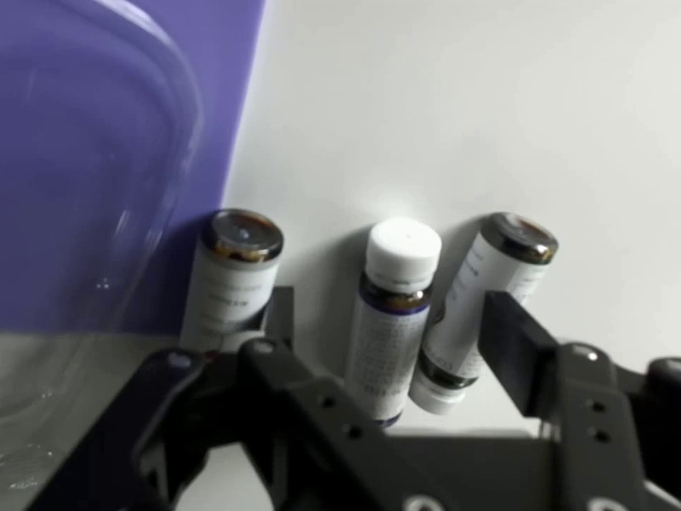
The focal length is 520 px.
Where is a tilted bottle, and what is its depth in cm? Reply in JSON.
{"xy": [458, 323], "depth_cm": 18.4}
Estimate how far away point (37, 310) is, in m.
0.161
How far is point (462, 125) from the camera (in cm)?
15.9
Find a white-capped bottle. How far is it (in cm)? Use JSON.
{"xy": [389, 347], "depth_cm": 17.2}
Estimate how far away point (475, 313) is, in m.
0.180
